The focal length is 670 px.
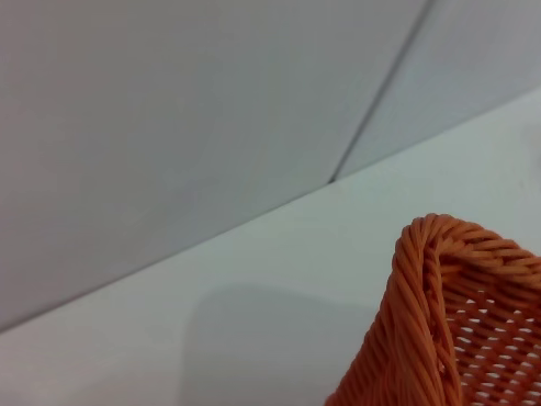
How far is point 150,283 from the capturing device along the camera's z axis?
336 millimetres

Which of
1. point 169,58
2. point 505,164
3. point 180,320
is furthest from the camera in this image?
point 505,164

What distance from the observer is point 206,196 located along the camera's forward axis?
33.7cm

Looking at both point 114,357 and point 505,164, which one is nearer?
point 114,357

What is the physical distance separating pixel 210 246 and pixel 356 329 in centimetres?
8.8

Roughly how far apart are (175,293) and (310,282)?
72 millimetres

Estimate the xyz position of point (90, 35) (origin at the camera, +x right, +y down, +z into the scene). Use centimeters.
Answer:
(-5.7, -5.3, 20.9)

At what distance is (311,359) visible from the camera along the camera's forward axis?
327 millimetres

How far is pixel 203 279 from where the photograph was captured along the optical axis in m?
0.34

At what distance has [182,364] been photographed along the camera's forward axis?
0.31 metres

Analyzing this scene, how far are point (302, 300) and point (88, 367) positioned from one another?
11.0 cm

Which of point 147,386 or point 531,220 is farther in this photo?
point 531,220

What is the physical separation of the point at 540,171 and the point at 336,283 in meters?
0.18

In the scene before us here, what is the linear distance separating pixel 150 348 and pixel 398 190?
18.2cm

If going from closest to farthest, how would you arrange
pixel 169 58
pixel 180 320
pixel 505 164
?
pixel 169 58, pixel 180 320, pixel 505 164

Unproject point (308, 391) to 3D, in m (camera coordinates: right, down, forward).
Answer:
(0.018, 0.088, 0.317)

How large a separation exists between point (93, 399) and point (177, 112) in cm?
13.2

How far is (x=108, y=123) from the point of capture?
24.8 centimetres

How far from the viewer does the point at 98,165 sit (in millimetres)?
264

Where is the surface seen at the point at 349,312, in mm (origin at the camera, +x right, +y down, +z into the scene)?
(41, 57, 348)

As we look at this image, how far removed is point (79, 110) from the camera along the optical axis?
23.3 centimetres

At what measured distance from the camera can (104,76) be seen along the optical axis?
0.23m

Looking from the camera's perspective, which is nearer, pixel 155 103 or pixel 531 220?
pixel 155 103
